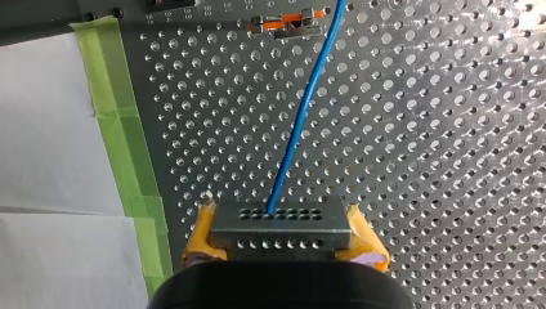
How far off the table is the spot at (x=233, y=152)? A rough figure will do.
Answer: 0 millimeters
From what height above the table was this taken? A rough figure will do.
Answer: 371 millimeters
